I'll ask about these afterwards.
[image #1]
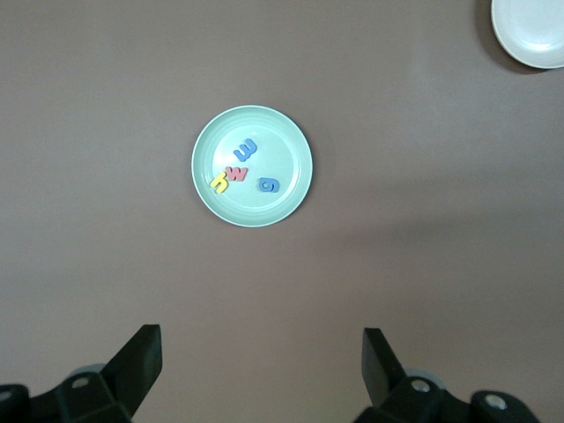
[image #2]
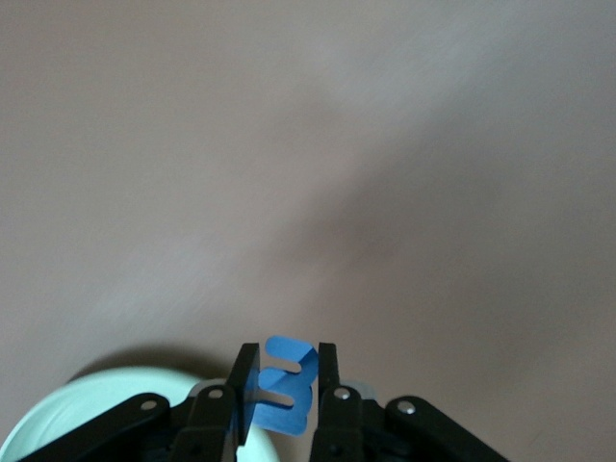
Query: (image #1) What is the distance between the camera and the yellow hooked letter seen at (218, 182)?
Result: 22.9 inches.
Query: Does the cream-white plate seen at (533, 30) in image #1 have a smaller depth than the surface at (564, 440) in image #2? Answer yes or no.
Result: No.
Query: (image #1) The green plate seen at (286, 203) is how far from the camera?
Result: 22.9 inches.
